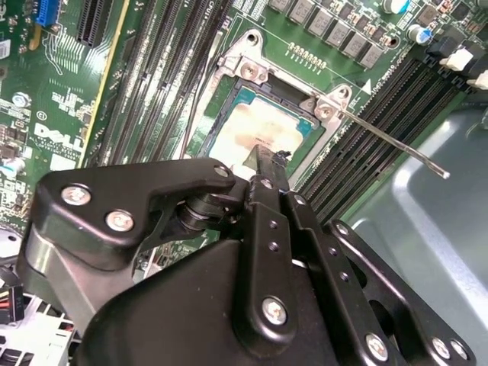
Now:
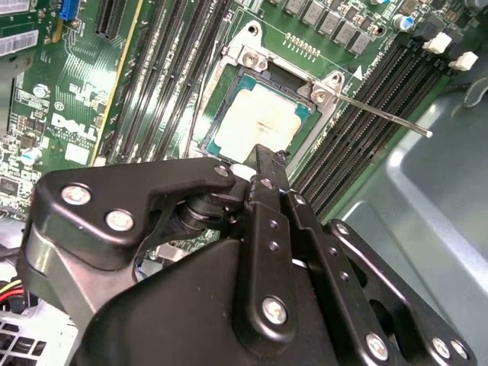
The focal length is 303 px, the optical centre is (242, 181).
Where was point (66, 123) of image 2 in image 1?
[50, 134]
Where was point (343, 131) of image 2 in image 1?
[348, 148]
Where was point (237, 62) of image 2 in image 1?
[234, 74]
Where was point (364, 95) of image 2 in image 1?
[373, 111]
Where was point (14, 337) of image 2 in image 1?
[0, 349]
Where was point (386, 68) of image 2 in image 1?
[398, 83]
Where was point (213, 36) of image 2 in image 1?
[209, 45]
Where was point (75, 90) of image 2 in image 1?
[59, 99]
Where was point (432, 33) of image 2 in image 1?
[452, 49]
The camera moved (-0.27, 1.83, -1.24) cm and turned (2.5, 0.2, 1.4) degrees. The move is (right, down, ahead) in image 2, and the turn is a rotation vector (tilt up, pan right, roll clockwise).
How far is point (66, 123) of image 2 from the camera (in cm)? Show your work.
In image 1: (50, 134)
Lens distortion: small
Without the rotation = (50, 134) rotated by (-2.5, -0.2, -1.4) degrees = (49, 152)
Shift in y = 152 − 123 = 29 px
Pixels from centre = 152 − 181 = -29 px
Depth = (focal length × move down − pixels from centre × move ahead) ÷ shift = (303 × 1.83 − (-29) × (-1.24)) ÷ 29 = (554.49 − 35.96) ÷ 29 = 518.53 ÷ 29 = 17.9 cm
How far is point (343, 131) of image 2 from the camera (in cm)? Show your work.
In image 1: (348, 148)
Lens distortion: small
Without the rotation = (348, 148) rotated by (-2.5, -0.2, -1.4) degrees = (346, 159)
Shift in y = 159 − 131 = 28 px
Pixels from centre = 159 − 181 = -22 px
Depth = (focal length × move down − pixels from centre × move ahead) ÷ shift = (303 × 1.83 − (-22) × (-1.24)) ÷ 28 = (554.49 − 27.28) ÷ 28 = 527.21 ÷ 28 = 18.8 cm
